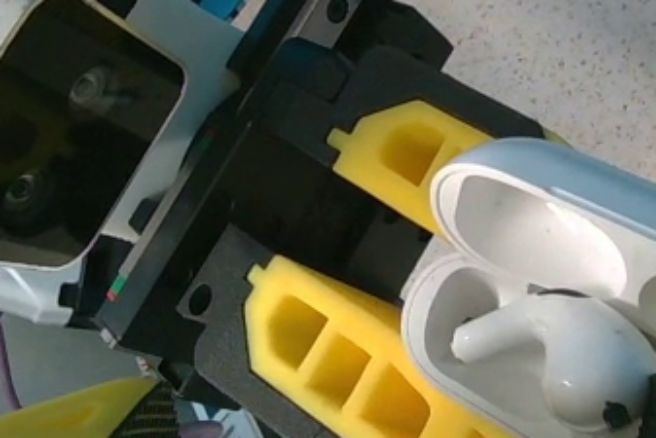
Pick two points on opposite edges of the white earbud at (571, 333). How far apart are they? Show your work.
Physical span ≈ 1.3 cm
Opposite edges: (541, 384), (592, 298)
Apparent span = √((592 − 541)² + (384 − 298)²) = 100 px
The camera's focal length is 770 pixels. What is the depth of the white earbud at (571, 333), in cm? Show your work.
Distance = focal length × physical span ÷ apparent span = 770 × 1.3 ÷ 100 = 10.0 cm
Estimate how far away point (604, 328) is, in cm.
9.7
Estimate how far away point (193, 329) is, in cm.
16.0
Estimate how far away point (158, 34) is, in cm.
15.2
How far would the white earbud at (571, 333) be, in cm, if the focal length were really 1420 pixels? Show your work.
Distance = focal length × physical span ÷ apparent span = 1420 × 1.3 ÷ 100 = 18.5 cm
